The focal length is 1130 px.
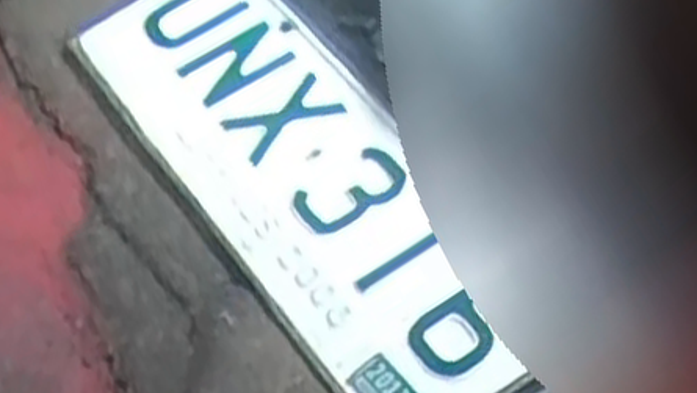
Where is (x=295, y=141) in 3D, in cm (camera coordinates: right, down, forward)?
(-3.4, -3.4, 70.9)

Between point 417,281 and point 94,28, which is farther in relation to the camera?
point 94,28

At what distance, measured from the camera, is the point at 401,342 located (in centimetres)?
62.1

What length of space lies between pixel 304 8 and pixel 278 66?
0.05 metres

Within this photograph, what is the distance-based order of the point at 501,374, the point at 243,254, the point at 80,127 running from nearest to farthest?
the point at 501,374 → the point at 243,254 → the point at 80,127

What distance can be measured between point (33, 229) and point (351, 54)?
0.764 feet

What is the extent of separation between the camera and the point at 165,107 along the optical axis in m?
0.72

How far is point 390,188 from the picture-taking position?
0.68 metres

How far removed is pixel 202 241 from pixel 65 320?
3.63 inches

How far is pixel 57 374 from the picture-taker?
25.02 inches

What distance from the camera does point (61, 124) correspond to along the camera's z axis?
0.74 m

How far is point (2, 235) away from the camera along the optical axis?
27.23 inches

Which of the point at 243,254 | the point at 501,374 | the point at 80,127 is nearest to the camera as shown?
the point at 501,374

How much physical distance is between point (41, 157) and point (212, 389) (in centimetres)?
21.8

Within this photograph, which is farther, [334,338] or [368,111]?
[368,111]

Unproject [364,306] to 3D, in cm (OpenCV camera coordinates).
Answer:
(0.9, 6.2, 63.7)

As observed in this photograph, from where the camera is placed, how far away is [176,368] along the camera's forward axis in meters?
0.62

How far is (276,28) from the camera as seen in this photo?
2.486 ft

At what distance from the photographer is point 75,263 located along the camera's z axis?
667mm

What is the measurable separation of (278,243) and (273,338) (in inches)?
2.48

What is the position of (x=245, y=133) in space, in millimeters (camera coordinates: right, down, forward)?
(-65, -40, 712)

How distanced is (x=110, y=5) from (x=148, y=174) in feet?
0.58

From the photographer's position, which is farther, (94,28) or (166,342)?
(94,28)
